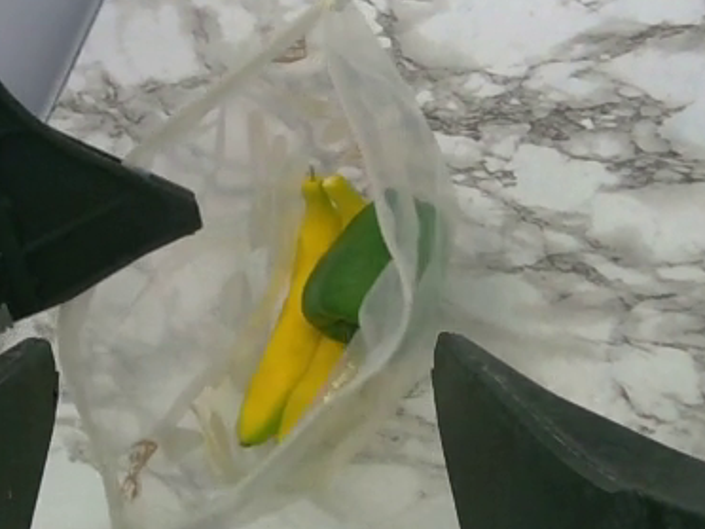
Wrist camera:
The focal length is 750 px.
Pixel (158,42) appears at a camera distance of 0.639 m.
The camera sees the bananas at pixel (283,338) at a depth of 0.461 m.
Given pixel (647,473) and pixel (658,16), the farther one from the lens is pixel (658,16).
